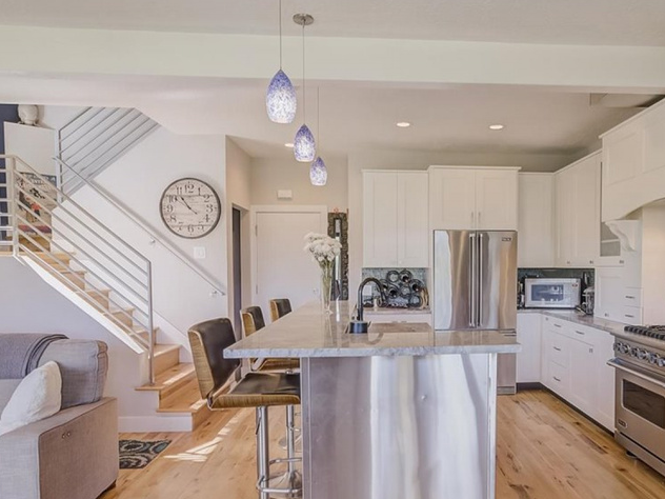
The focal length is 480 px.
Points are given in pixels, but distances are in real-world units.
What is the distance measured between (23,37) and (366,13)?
6.50 feet

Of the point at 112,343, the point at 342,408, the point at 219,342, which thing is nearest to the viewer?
the point at 342,408

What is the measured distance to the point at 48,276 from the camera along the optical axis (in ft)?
12.9

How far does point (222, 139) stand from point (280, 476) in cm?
360

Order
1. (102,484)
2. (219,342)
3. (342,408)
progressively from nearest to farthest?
(342,408), (219,342), (102,484)

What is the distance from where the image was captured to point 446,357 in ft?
6.03

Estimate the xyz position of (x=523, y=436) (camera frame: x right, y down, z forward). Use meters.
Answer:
(1.49, 1.45, 3.45)

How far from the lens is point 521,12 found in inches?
100

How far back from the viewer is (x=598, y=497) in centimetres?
247

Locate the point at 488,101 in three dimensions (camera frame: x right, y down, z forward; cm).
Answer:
(127, -118, 383)

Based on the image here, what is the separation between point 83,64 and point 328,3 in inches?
59.5

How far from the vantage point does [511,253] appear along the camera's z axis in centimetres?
467

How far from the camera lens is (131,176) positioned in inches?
217

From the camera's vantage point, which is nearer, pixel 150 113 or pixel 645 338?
pixel 645 338

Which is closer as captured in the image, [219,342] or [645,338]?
[219,342]

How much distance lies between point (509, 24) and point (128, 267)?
4355mm

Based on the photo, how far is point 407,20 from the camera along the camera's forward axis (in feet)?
8.92

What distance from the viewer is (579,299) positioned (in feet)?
15.9

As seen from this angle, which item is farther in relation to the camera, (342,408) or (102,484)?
(102,484)

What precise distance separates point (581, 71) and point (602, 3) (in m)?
0.55

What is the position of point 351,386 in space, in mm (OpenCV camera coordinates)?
(83, 544, 1847)

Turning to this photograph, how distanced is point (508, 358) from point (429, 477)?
327 cm

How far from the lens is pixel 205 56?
3.06 metres
